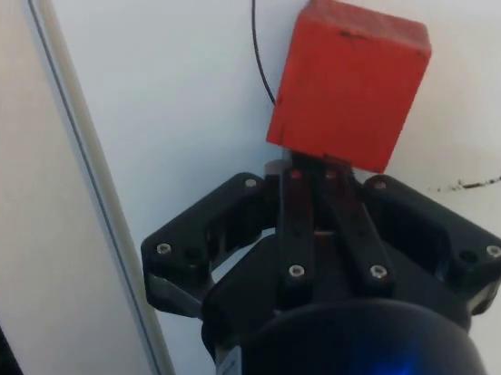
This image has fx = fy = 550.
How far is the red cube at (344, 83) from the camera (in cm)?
18.5
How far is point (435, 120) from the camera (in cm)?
25.0
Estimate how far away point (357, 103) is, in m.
0.188
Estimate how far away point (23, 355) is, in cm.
42.3
